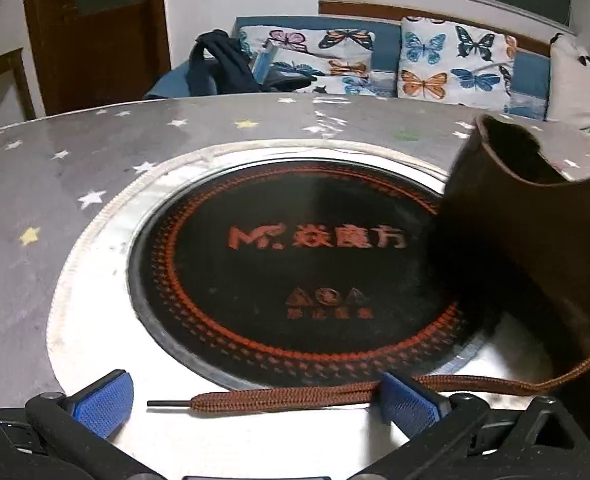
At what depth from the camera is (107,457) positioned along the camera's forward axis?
0.199 ft

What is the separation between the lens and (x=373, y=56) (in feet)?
5.38

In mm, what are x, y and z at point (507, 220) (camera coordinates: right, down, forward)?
(107, -12, 171)

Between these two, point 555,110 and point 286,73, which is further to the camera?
point 555,110

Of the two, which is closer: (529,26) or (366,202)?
(366,202)

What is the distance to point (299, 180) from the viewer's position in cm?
30.2

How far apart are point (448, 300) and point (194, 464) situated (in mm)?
155

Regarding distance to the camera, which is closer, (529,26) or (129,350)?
(129,350)

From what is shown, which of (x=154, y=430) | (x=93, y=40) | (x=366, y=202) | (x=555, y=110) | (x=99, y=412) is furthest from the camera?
(x=93, y=40)

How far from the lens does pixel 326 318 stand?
0.615ft

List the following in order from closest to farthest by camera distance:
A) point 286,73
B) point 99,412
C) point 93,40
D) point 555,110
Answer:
point 99,412, point 286,73, point 555,110, point 93,40

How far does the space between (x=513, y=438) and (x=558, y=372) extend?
0.392 feet

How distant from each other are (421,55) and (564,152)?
4.509ft

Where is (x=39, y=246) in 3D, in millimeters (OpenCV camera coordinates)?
(-178, 0, 227)

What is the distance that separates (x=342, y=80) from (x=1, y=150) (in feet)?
4.69

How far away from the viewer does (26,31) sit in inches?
61.92

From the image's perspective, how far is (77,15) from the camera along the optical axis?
69.77 inches

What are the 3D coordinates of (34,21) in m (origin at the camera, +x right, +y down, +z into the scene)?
(-1.421, -1.311, 1.546)

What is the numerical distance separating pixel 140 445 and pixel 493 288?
19.6 centimetres

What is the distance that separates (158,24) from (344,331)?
2034 mm

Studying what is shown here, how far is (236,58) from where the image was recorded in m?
1.10

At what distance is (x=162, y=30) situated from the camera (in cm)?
170.1

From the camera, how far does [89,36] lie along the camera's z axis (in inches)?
72.93
